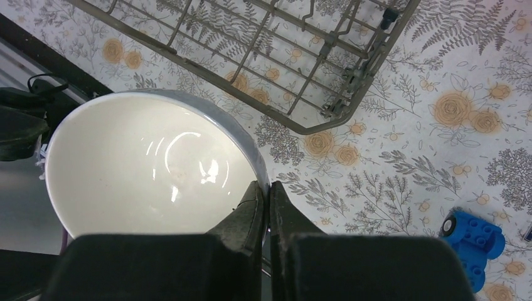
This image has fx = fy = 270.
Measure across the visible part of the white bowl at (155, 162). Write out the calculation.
Actual size ≈ 11.1 cm
Opposite edges: (45, 166), (262, 158)
Size in pixels = √((262 − 45)² + (166 − 158)²) = 217 px
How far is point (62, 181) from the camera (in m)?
0.146
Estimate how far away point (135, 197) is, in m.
0.179
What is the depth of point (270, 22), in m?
0.381
